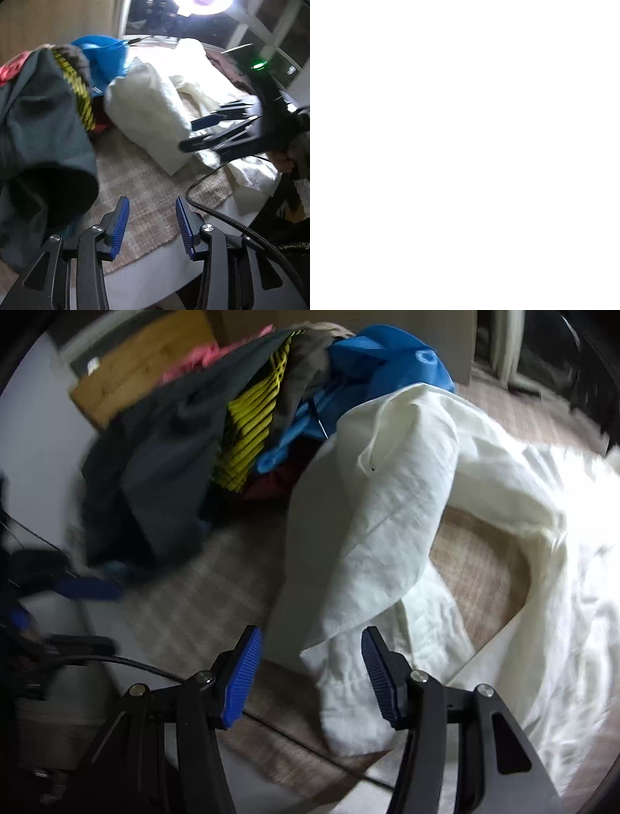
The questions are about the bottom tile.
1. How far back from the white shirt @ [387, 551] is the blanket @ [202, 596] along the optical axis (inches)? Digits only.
3.0
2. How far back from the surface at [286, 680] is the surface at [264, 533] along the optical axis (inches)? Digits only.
1.9
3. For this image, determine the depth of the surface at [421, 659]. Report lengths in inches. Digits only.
5.4
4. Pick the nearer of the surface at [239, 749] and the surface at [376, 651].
surface at [376, 651]
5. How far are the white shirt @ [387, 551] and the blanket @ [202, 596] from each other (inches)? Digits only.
6.3
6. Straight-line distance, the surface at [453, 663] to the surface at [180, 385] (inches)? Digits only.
11.3
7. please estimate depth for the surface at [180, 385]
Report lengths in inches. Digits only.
4.9
